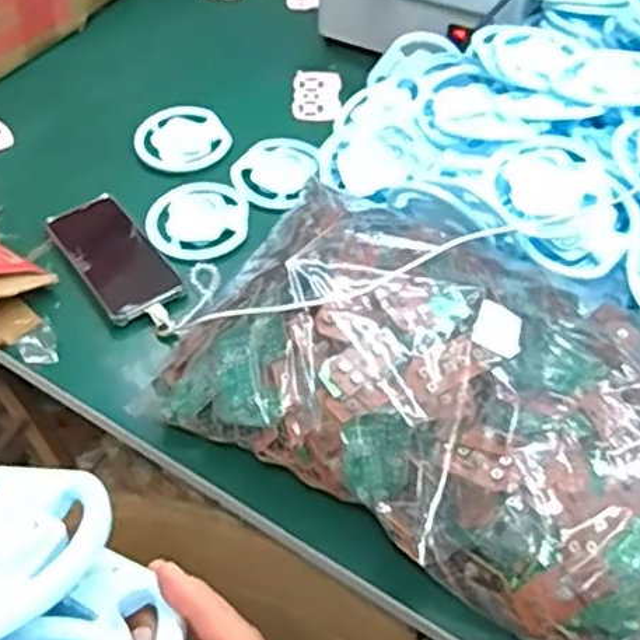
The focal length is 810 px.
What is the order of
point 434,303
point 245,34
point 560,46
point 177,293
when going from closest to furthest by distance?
point 434,303 → point 177,293 → point 560,46 → point 245,34

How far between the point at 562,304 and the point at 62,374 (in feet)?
1.399

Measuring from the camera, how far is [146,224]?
0.800 metres

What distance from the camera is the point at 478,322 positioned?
23.69 inches

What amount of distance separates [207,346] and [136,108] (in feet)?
1.346

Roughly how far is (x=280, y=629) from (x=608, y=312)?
0.531 meters

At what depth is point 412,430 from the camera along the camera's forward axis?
1.880ft

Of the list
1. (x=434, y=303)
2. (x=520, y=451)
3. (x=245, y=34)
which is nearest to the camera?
(x=520, y=451)

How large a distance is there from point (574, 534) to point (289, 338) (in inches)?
9.13

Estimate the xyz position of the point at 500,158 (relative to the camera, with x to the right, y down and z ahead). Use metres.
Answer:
(0.163, -0.146, 0.740)

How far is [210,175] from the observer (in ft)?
2.815

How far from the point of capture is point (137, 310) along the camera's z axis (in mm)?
728

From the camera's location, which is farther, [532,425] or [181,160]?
[181,160]

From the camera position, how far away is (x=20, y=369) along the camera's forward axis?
2.259ft

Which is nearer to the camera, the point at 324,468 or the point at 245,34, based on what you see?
the point at 324,468

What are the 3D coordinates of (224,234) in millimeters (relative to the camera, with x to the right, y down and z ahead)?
(-95, -85, 795)

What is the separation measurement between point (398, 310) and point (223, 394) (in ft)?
0.478

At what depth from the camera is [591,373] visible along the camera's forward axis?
0.608m

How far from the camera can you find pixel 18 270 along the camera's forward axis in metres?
0.708

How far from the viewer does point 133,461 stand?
115.0 centimetres

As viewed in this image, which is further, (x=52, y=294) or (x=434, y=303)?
(x=52, y=294)

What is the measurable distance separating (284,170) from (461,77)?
210 millimetres

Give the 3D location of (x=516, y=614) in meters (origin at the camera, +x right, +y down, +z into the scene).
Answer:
(0.125, 0.188, 0.538)
